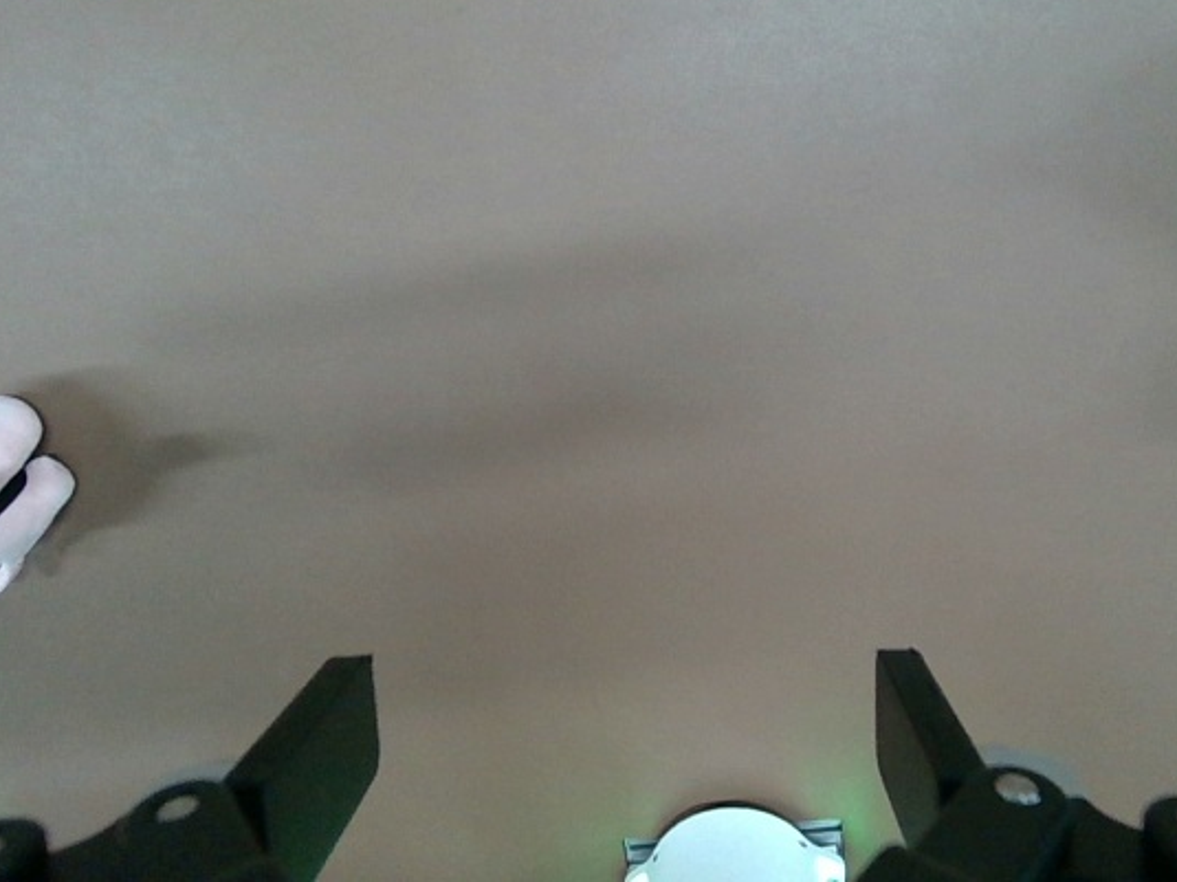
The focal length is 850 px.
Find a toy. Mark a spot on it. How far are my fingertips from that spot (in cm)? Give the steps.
Where the fingertips would meet: pixel (627, 667), depth ≈ 16.4 cm
Toy: pixel (20, 495), depth ≈ 60.4 cm
Forward = object depth - fingertip depth = 60.4 - 16.4 = 44.0 cm
Right of the fingertips ≈ -46.4 cm
Down from the fingertips ≈ 3.9 cm
Total distance = √(forward² + right² + down²) = √(44.0² + (-46.4)² + 3.9²) = 64.1 cm
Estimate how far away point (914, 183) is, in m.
0.57
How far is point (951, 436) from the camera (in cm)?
61.4
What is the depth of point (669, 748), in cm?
69.3
